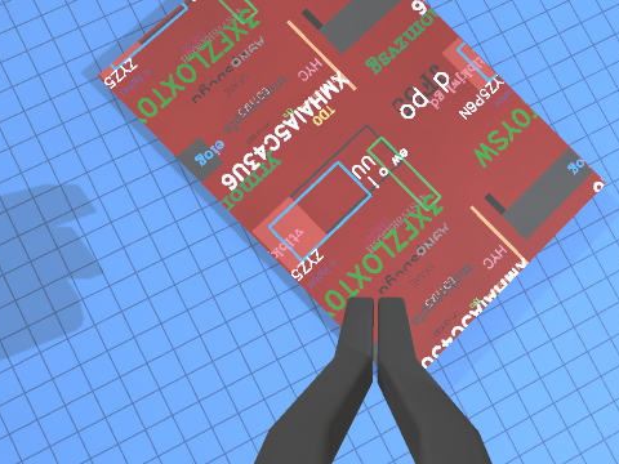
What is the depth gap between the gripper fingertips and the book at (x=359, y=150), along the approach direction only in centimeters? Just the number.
11.6
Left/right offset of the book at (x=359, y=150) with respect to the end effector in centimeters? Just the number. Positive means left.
+0.8
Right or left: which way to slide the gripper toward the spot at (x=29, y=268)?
left
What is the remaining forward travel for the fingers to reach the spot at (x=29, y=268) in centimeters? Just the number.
8.4
